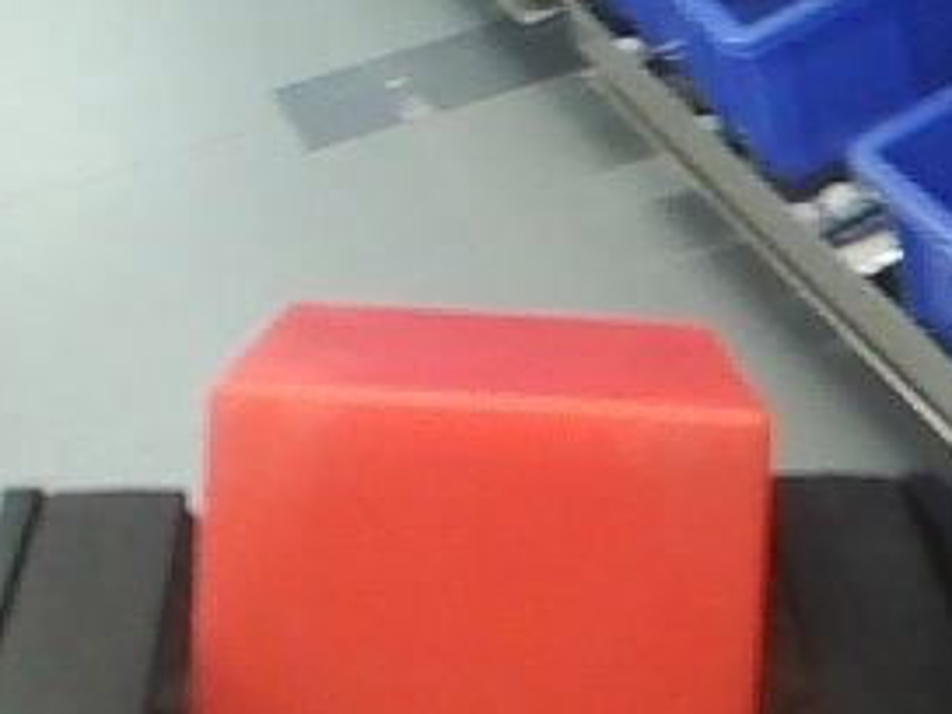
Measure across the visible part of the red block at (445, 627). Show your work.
True size: about 3.4 cm
Edge pixels: (197, 611), (756, 649)
Size in the image = sqrt((756 - 197)^2 + (649 - 611)^2) = 560 px
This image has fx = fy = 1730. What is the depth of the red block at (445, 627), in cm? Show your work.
Depth = focal length * true size / size in the image = 1730 * 3.4 / 560 = 10.5 cm
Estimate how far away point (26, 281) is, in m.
1.665
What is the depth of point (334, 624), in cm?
10.5
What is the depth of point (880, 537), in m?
0.108
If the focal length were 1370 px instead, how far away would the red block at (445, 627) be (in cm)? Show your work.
Depth = focal length * true size / size in the image = 1370 * 3.4 / 560 = 8.3 cm
